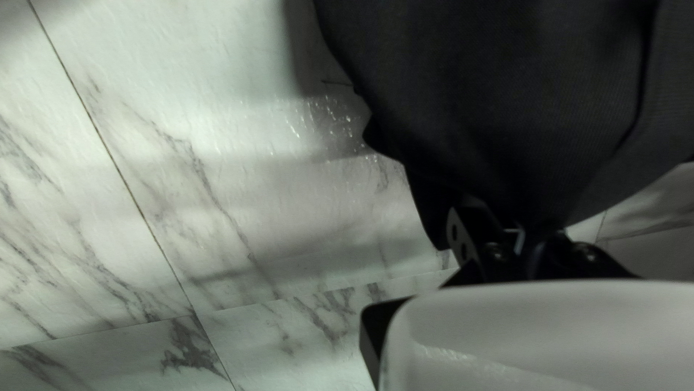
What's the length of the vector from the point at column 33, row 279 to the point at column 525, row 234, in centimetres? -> 29.0 centimetres.
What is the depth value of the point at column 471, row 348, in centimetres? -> 6.8 centimetres.
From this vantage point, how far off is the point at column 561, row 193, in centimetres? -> 12.6 centimetres.
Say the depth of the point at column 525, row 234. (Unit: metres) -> 0.127 metres.
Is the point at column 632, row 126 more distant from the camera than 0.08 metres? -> Yes.
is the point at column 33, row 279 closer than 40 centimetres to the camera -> Yes.
